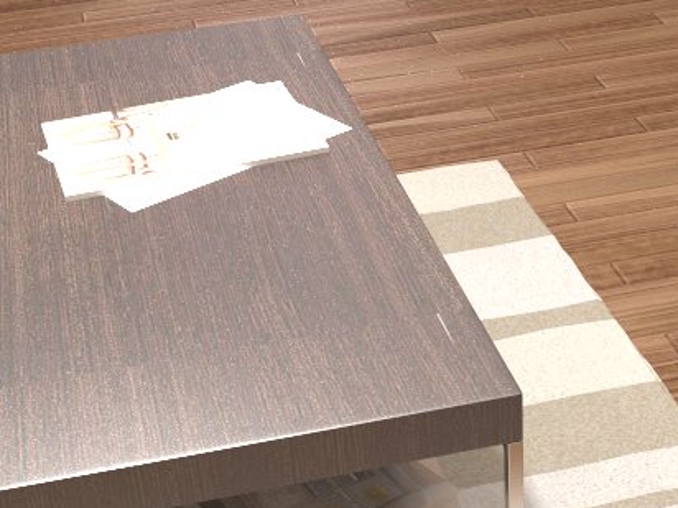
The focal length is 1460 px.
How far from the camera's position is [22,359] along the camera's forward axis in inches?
57.9

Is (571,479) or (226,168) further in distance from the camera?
(571,479)

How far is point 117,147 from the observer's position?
1.89m

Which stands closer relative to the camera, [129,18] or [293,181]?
[293,181]

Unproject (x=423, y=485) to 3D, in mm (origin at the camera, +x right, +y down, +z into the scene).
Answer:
(99, 270, 1682)

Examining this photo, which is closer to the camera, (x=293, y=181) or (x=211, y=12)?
(x=293, y=181)

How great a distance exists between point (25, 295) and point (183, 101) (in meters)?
0.51

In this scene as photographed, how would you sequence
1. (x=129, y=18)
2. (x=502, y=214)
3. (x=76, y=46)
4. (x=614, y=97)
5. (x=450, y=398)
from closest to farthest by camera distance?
(x=450, y=398), (x=76, y=46), (x=502, y=214), (x=614, y=97), (x=129, y=18)

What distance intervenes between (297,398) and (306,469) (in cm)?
7

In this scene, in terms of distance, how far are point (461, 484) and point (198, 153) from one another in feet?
2.11

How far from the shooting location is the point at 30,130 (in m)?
1.98

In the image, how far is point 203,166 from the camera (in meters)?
1.82

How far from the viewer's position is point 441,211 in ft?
9.51

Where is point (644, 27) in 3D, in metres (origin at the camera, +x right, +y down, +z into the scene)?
(0.77, -0.57, 3.73)

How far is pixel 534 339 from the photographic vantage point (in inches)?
96.6

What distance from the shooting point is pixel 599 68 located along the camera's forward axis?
3508mm

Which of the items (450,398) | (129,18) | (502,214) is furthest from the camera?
(129,18)

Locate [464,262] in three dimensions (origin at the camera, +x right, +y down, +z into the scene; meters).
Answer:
(0.23, 0.02, 2.71)

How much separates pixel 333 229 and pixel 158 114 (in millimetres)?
424

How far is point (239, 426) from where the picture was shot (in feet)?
4.39

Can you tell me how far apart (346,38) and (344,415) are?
2.56m

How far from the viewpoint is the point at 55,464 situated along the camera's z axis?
1.31 m

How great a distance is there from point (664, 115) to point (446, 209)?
65cm
